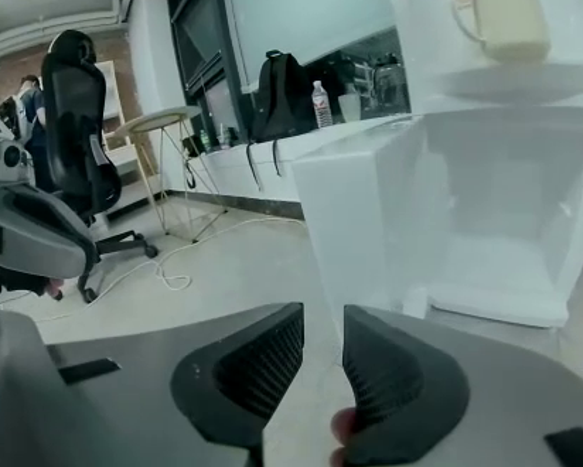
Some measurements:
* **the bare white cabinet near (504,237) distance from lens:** 24.1cm
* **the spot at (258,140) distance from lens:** 107.6cm
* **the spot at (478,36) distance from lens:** 11.3cm
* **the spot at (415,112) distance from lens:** 24.3cm
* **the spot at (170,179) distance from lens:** 256.0cm
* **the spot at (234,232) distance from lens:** 110.6cm
